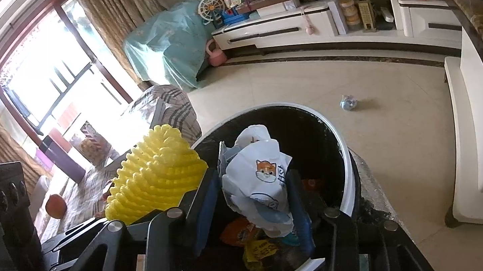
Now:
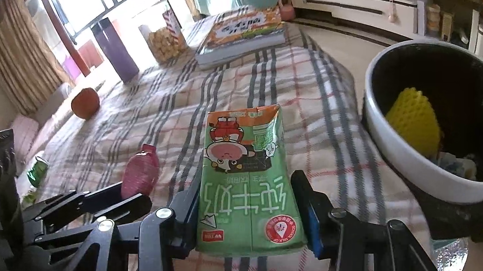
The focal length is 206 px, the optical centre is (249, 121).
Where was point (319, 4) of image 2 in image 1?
[241, 40]
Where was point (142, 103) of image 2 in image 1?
[86, 207]
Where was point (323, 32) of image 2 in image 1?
[254, 67]
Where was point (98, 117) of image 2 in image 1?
[66, 218]
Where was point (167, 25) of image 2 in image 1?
[87, 137]
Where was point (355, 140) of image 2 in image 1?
hidden
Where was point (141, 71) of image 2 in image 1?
[86, 174]
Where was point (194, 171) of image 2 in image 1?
hidden
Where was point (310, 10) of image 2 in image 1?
[237, 48]
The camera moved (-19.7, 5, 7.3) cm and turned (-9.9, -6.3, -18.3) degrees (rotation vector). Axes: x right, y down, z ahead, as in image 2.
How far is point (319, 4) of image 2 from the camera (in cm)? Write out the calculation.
Same point in image 1: (241, 40)
Lens distortion: too large to triangulate
Estimated depth ≈ 139.9 cm
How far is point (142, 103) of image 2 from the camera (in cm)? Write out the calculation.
Same point in image 1: (86, 207)
Lens distortion: too large to triangulate
Estimated depth ≈ 34.5 cm
